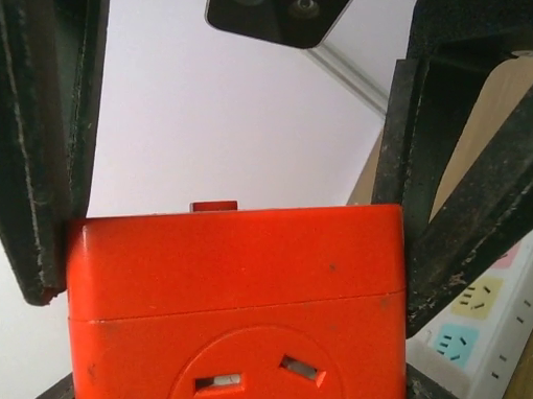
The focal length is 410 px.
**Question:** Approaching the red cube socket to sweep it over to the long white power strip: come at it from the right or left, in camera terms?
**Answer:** left

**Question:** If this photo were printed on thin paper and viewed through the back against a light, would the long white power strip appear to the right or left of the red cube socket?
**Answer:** left

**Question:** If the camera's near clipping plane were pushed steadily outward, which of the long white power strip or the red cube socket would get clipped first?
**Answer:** the red cube socket

